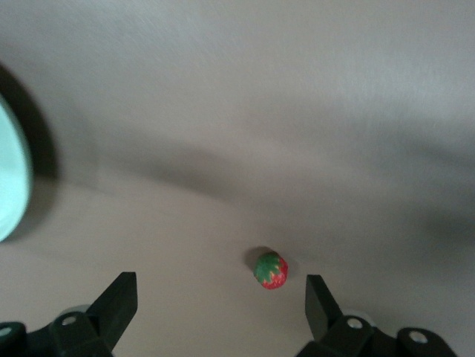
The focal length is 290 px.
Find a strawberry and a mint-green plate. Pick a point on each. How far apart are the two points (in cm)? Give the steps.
Strawberry: at (271, 268), depth ≈ 26.8 cm
Mint-green plate: at (15, 161), depth ≈ 25.0 cm
Offset across the image ≈ 24.6 cm
Depth offset = 26.8 - 25.0 = 1.8 cm
Distance = √(offset across the image² + depth offset²) = √(24.6² + 1.8²) = 24.7 cm
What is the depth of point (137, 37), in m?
0.22
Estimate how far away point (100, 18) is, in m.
0.21
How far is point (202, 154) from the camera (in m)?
0.25
